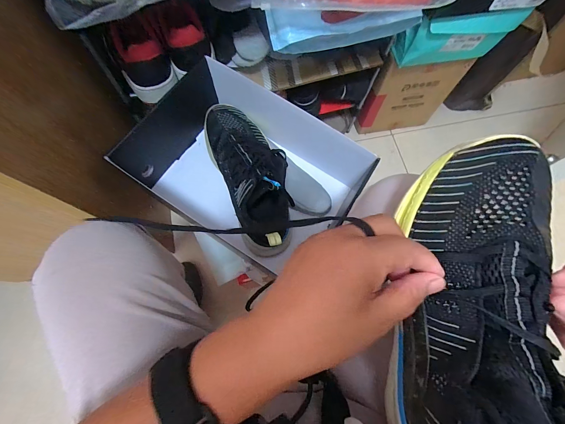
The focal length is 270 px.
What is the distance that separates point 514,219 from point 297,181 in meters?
0.361

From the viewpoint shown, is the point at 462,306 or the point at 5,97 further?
the point at 5,97

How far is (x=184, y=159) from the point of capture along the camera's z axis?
53.0cm

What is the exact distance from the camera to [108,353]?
234mm

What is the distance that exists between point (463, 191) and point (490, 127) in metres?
0.924

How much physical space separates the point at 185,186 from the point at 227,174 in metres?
0.121

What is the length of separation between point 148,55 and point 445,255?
543mm

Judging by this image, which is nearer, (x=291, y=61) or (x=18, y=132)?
(x=18, y=132)

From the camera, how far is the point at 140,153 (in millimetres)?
461

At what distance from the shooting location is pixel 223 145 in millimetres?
457

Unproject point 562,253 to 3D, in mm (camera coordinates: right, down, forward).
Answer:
(824, 122, 794)

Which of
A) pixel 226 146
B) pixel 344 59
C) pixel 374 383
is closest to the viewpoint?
pixel 374 383

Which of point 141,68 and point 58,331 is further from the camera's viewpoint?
point 141,68

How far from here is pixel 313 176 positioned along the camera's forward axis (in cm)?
52.0

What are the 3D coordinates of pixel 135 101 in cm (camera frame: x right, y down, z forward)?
(-30.1, -22.7, 55.2)

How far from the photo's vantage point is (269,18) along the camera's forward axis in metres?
0.407

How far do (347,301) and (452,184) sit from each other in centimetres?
13.0

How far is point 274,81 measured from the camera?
574 mm

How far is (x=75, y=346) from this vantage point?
0.233 m

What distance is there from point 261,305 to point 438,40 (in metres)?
0.608

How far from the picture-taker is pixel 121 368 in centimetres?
23.5

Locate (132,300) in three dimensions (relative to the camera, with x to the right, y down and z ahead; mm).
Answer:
(-135, 79, 242)

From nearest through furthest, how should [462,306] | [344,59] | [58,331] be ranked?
[462,306], [58,331], [344,59]
